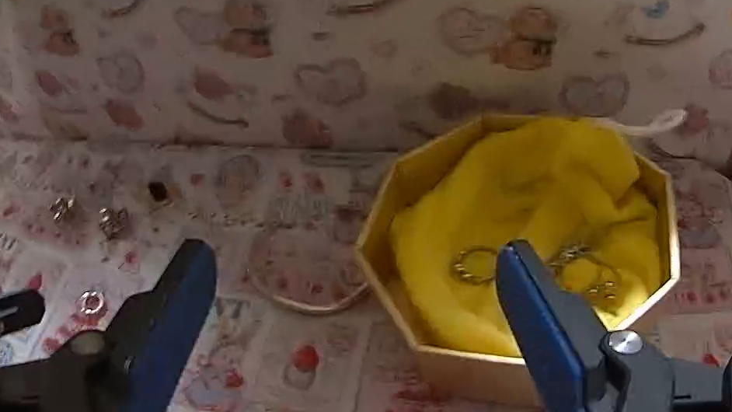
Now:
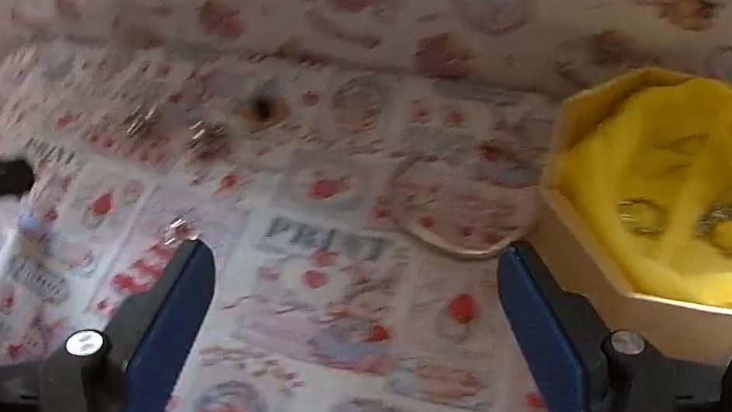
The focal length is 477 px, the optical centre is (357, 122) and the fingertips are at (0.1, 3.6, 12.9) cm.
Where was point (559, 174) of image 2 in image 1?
[377, 235]
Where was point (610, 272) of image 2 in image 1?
[406, 328]
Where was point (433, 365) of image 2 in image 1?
[279, 408]
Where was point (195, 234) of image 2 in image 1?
[103, 303]
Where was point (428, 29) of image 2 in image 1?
[282, 108]
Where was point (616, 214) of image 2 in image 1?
[444, 267]
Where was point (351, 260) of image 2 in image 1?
[218, 319]
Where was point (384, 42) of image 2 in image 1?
[251, 122]
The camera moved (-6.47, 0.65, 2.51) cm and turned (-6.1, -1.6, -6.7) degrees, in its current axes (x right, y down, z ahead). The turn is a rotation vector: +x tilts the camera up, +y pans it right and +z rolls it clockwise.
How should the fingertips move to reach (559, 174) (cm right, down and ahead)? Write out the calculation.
In image 1: (377, 235)
Lens distortion: too large to triangulate
Depth ≈ 16.4 cm
Right of the camera ≈ 7.5 cm
Down from the camera ≈ 1.9 cm
Offset = (right, down, depth) − fingertips = (7.5, 1.9, 16.4) − (0.1, 3.6, 12.9) = (7.4, -1.7, 3.5) cm
Between the fingers? no
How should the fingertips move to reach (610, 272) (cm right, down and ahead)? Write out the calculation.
In image 1: (406, 328)
Lens distortion: too large to triangulate
Depth ≈ 12.6 cm
Right of the camera ≈ 7.8 cm
Down from the camera ≈ 4.6 cm
Offset = (right, down, depth) − fingertips = (7.8, 4.6, 12.6) − (0.1, 3.6, 12.9) = (7.7, 1.0, -0.3) cm
Between the fingers? no
